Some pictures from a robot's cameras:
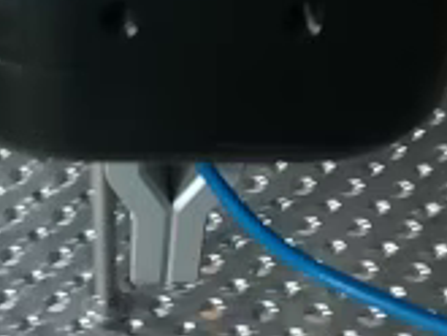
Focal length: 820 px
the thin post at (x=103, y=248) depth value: 27.4 centimeters
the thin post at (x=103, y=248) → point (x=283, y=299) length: 8.3 centimeters
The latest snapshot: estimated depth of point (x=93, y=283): 31.6 centimeters
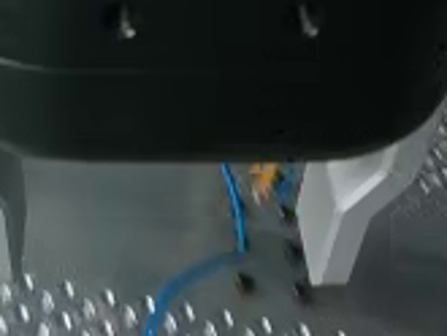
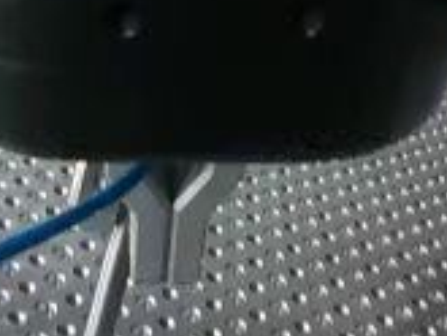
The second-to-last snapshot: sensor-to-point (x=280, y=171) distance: 51.2 centimeters
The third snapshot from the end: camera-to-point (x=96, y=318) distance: 30.9 centimeters
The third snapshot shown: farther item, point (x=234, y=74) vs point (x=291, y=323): Point (x=291, y=323)
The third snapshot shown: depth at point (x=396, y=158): 54.5 centimeters
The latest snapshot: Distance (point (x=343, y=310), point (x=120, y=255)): 19.9 centimeters
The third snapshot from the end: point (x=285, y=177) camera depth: 35.6 centimeters
